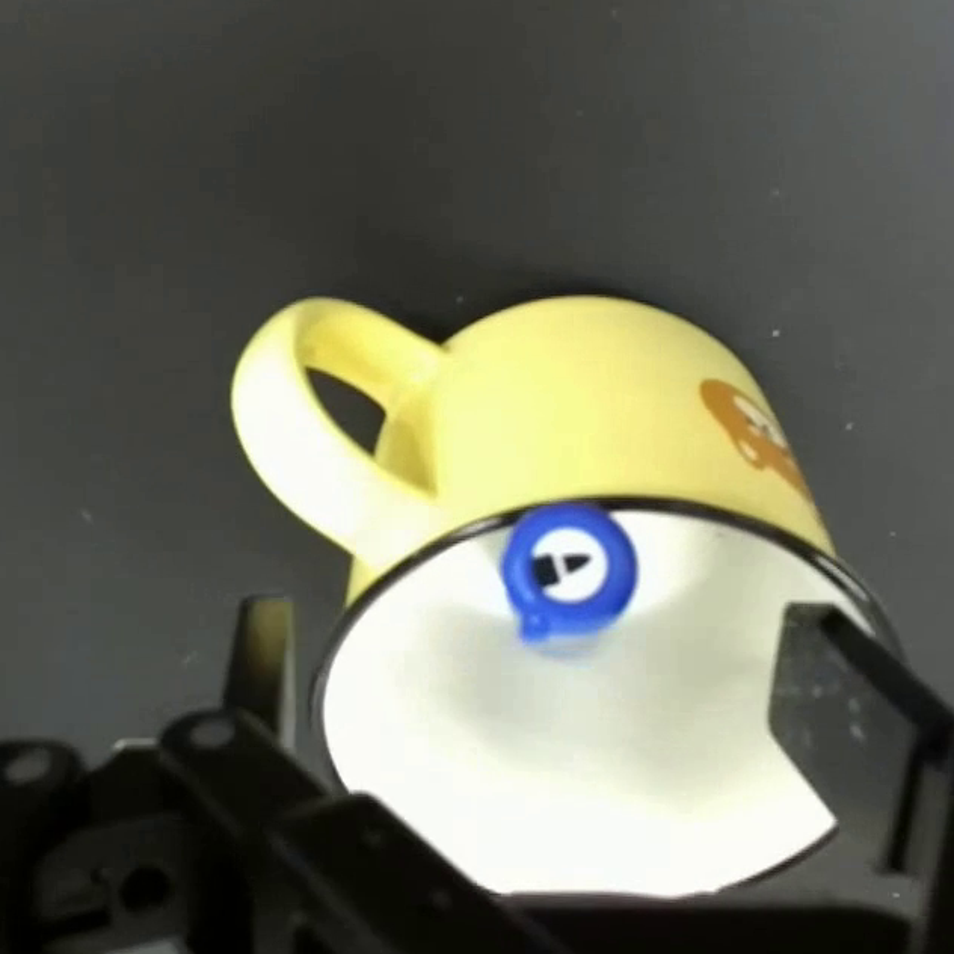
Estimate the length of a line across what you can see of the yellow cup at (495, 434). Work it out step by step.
Actual size ≈ 9.8 cm
Endpoints: (247, 458), (769, 408)
Apparent size = √((769 − 247)² + (458 − 408)²) = 524 px
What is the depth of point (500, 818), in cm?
19.3
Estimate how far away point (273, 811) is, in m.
0.101
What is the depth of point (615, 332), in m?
0.212
